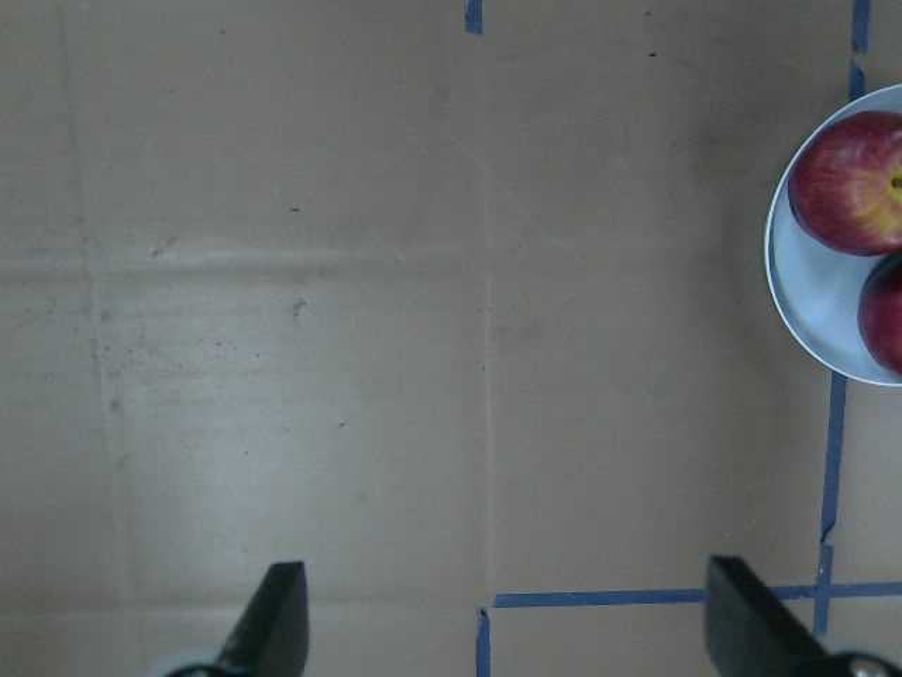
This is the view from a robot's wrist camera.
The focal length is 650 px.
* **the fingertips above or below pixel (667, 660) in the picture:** above
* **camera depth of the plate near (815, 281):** 0.410m
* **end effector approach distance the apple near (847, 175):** 0.194m
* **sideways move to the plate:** 0.212m right
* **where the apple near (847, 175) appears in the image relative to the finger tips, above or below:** above
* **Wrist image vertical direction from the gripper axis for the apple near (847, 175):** up
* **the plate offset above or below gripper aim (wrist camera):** 0.069m up
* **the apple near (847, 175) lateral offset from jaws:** 0.191m right
